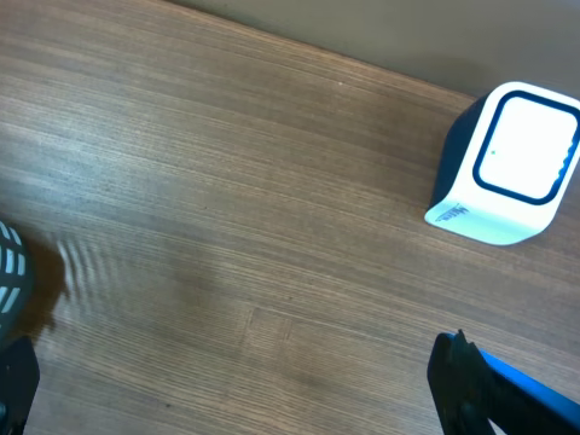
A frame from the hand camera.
(1) Is the white barcode scanner left or right of the gripper, and by how much, in mm?
Solution: 236 millimeters right
(2) What is the remaining forward travel for the fingers to reach the white barcode scanner, in mm?
Solution: ~250 millimeters
